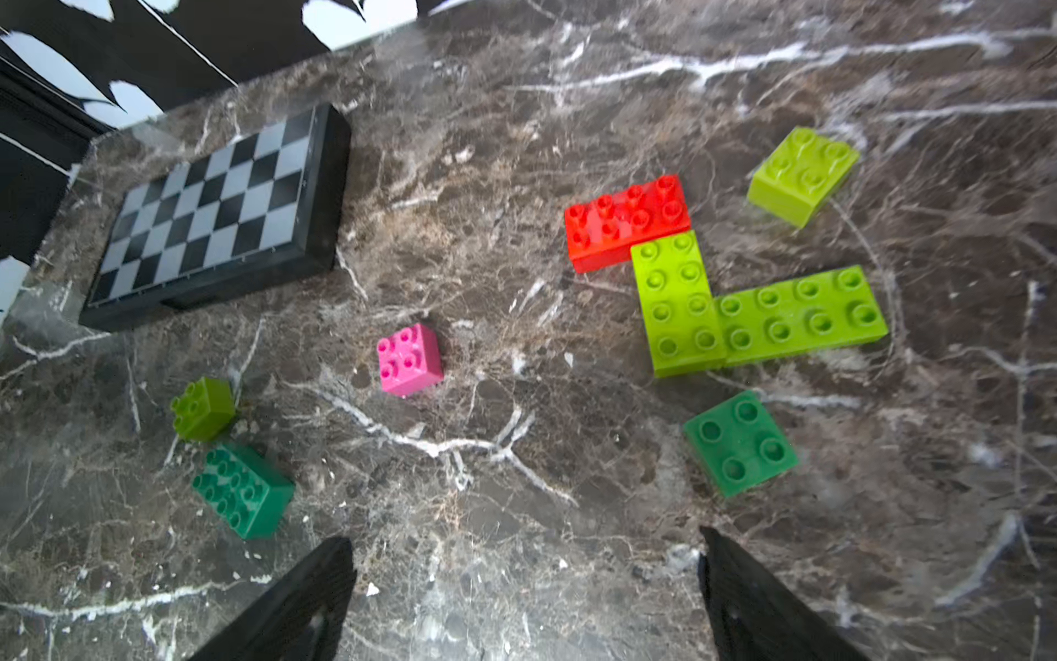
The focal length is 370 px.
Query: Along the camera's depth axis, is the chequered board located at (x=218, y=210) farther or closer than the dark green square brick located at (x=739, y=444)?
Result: Farther
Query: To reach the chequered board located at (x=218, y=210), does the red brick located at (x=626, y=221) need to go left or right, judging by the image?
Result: Left
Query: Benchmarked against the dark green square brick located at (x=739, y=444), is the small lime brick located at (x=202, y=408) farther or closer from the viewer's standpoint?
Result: Farther
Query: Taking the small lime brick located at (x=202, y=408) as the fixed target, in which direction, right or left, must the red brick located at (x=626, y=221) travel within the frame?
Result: Left
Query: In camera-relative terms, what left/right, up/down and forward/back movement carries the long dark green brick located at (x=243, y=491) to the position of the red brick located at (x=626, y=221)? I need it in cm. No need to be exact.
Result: Right: 23 cm, then up: 15 cm, then back: 3 cm
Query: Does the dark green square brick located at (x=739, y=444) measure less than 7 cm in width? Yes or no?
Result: Yes
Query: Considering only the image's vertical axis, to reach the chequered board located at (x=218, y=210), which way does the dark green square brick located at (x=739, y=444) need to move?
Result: Up
